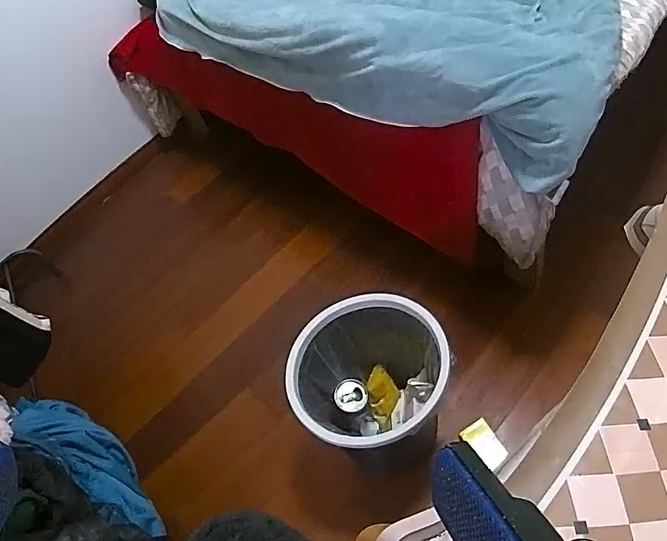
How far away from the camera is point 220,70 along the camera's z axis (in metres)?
1.253

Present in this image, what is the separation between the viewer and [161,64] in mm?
1485

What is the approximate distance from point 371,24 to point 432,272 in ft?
1.895

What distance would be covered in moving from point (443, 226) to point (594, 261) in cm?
39.4

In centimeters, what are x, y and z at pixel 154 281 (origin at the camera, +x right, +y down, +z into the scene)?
(-52.0, 3.1, 139.8)

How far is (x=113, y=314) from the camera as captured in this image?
136.0 centimetres

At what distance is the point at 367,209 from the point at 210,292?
47.7 cm

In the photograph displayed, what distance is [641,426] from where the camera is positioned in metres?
0.412

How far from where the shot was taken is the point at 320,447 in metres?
0.951

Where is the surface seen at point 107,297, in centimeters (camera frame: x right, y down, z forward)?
(-68.4, 8.0, 141.6)

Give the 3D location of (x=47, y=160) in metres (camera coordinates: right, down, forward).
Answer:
(-1.026, -0.425, 1.594)

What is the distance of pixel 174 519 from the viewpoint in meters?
0.905

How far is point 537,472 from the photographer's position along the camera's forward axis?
418mm

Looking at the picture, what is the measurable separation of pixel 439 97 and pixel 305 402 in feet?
1.729

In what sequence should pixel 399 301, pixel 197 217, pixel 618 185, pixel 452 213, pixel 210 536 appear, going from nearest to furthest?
pixel 210 536, pixel 399 301, pixel 452 213, pixel 618 185, pixel 197 217

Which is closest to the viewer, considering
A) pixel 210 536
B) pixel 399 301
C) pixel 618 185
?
pixel 210 536

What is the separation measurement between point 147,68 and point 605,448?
1691 mm

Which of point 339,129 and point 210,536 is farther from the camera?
point 339,129

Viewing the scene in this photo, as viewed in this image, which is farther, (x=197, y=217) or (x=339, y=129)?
(x=197, y=217)

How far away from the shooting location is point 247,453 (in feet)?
3.210

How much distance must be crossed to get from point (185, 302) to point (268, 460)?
533 millimetres

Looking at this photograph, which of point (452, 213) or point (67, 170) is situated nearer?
point (452, 213)

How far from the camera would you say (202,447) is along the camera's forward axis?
1011 millimetres
